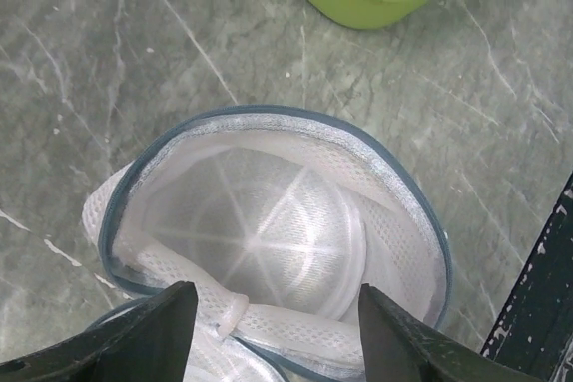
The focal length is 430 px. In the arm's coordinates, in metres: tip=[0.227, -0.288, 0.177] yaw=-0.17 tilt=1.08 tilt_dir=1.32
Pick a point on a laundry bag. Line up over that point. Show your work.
Laundry bag: at (268, 208)
Where the gripper would land: (258, 302)
Gap right in the image: about 0.010 m
Gap up in the image: about 0.074 m
Image right, in the arm's axes = (cos(yaw), sin(yaw)) = (cos(-0.17), sin(-0.17)) = (0.986, -0.169)
Image up, in the arm's axes = (-sin(yaw), cos(yaw)) = (0.169, 0.986)
Move = gap right * image right + gap up * image up = 0.010 * (0.986, -0.169) + 0.074 * (0.169, 0.986) = (0.022, 0.071) m
Target = tip + move = (0.227, -0.288) + (0.022, 0.071) = (0.249, -0.217) m
Length of the move = sqrt(0.022^2 + 0.071^2) = 0.074 m
Lined up before the move (within 0.02 m)? 0.074 >= 0.02, so no
